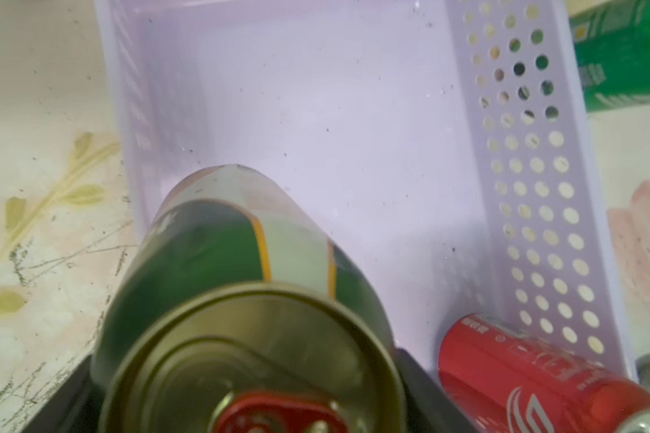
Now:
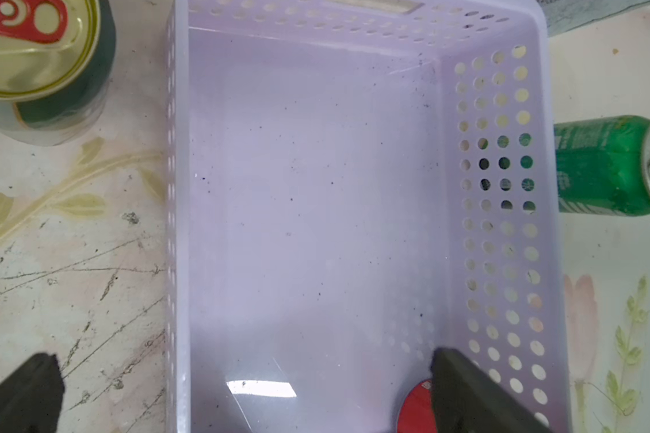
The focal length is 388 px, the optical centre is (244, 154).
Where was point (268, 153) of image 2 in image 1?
[253, 114]
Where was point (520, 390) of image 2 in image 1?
[569, 315]
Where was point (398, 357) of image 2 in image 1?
[431, 296]
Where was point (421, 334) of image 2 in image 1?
[457, 268]
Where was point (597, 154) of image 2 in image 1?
[634, 34]
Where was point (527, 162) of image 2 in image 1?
[543, 62]
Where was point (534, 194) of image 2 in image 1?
[554, 97]
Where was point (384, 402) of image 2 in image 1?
[422, 342]
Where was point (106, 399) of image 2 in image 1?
hidden
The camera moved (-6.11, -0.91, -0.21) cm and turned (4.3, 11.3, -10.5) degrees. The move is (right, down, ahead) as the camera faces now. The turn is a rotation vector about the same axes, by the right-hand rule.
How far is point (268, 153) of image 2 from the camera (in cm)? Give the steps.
In image 1: (253, 114)
Lens distortion: small
With the camera's turn undone = (253, 114) rotated by (-4.3, -11.3, 10.5) degrees = (181, 138)
Disparity in x = 181 − 268 = -87 px
Pixels from centre = 181 − 244 = -63 px
Depth = (focal length × move right − pixels from centre × move ahead) / disparity = (388 × (-6.11) − (-63) × (-0.21)) / (-87) = (-2370.68 − 13.23) / (-87) = -2383.91 / (-87) = 27.4 cm
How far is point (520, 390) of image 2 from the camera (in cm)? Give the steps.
In image 1: (569, 315)
Lens distortion: small, but non-square pixels can throw off triangulation
Depth ≈ 27.2 cm
